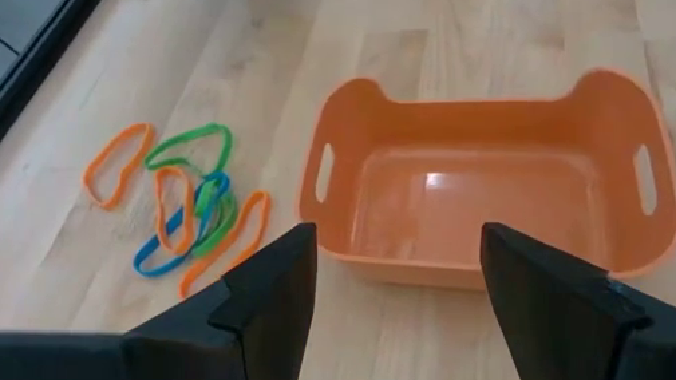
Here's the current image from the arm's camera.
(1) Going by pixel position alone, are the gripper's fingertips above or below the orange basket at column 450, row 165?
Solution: Below.
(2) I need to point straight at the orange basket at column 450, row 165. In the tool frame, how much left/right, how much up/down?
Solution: 4.2 centimeters right, 2.7 centimeters down.
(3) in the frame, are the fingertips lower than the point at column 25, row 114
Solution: Yes.
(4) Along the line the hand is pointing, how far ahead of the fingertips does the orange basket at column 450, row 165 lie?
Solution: 14.5 centimeters.
